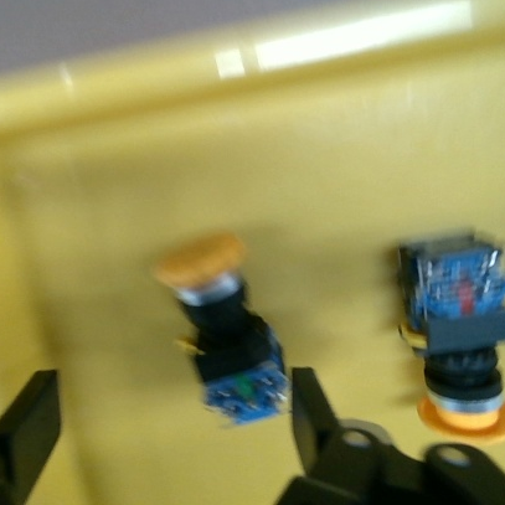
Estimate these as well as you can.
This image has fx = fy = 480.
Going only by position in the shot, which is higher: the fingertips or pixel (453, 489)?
In the shot, the fingertips appear higher than pixel (453, 489).
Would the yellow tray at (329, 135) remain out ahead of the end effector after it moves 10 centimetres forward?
No.
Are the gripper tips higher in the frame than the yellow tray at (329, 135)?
No.
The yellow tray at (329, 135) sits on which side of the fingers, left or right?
My answer: right.
